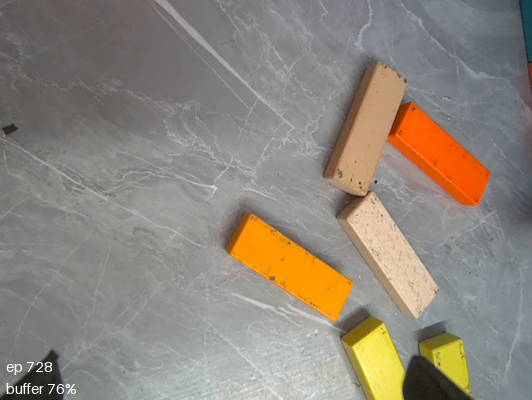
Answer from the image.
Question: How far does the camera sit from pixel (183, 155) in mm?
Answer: Somewhere near 221 millimeters.

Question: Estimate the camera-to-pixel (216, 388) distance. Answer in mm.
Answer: About 228 millimeters.

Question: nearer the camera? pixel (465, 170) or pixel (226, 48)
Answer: Closer: pixel (226, 48)

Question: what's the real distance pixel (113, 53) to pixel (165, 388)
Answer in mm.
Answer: That's roughly 195 millimeters.

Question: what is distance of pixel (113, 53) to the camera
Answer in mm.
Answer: It's about 205 millimeters away.

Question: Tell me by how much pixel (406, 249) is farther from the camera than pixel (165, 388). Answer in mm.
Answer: 45 millimeters more distance.

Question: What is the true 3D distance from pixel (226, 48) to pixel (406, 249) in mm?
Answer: Somewhere around 182 millimeters.

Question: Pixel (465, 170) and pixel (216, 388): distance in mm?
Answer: It's about 233 millimeters.

